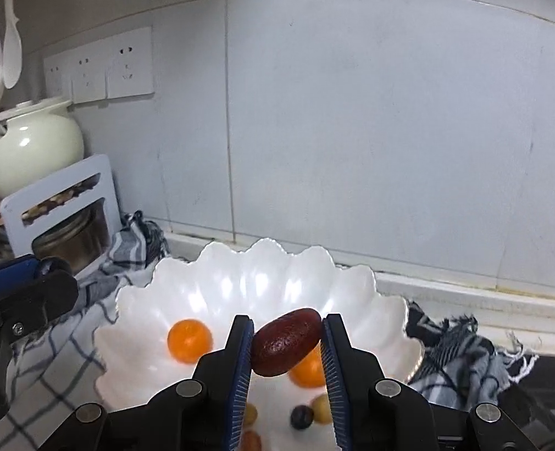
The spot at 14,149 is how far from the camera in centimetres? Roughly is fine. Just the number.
32

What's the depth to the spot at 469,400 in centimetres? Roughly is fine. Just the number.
23

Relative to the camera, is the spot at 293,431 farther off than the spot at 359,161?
No.

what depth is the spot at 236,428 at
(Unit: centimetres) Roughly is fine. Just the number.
7

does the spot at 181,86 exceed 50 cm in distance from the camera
No.

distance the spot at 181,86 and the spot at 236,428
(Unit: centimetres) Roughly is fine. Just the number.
39

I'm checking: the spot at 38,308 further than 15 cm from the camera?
No.

